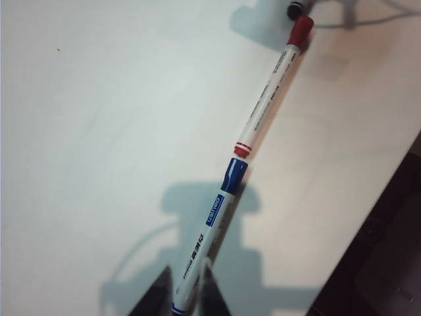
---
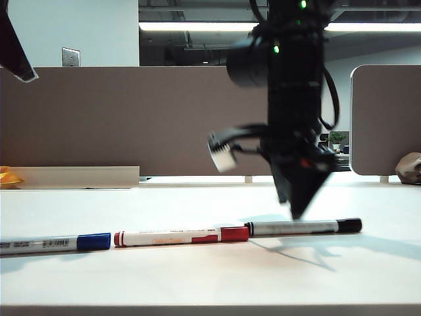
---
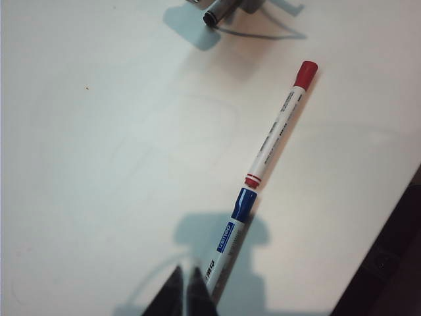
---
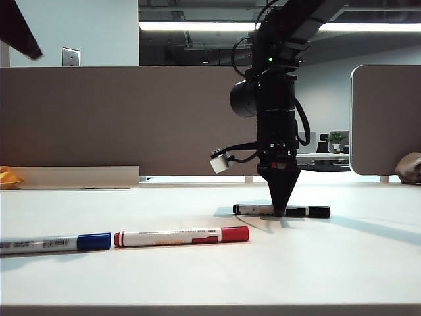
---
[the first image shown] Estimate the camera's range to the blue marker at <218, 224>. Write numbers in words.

Twenty-six centimetres.

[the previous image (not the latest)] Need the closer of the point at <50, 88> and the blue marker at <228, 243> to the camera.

The blue marker at <228, 243>.

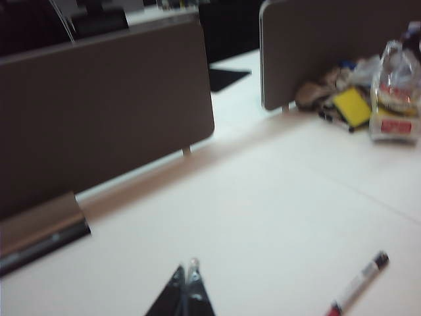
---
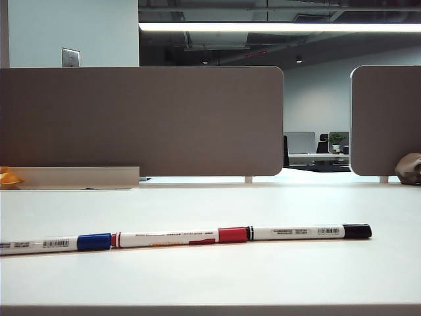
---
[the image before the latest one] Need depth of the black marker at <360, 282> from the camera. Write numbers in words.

Forty-seven centimetres.

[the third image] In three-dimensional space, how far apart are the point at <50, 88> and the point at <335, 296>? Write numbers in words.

Thirty-nine centimetres.

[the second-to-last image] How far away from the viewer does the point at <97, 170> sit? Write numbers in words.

Seventy-three centimetres.

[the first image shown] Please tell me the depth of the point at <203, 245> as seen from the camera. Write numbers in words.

Twenty-five centimetres.

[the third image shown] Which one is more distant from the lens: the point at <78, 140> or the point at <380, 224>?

The point at <78, 140>.

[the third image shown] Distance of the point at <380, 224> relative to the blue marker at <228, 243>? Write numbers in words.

Fourteen centimetres.

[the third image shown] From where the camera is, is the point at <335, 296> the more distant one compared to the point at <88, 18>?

No.

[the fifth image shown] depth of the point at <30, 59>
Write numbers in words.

Fifty-seven centimetres.

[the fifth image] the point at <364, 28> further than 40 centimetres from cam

Yes.

